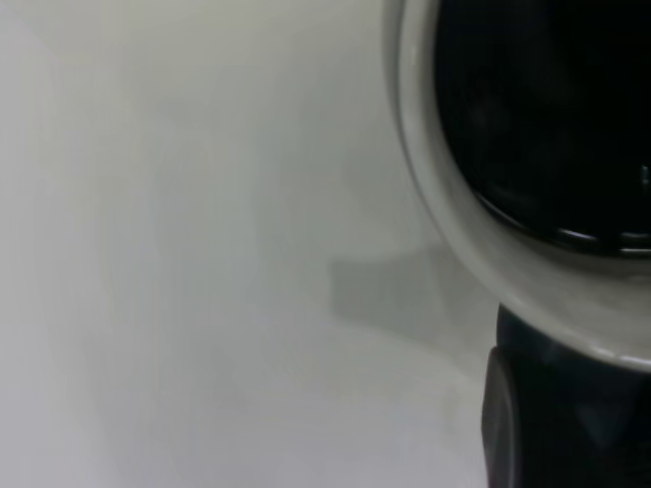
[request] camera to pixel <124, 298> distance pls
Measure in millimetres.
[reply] About 241 mm
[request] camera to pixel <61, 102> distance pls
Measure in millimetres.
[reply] About 219 mm
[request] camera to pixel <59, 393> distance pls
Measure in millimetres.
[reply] About 267 mm
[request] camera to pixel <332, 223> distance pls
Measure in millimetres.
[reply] About 207 mm
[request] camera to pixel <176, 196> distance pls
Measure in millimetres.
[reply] About 220 mm
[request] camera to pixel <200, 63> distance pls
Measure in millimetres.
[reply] About 201 mm
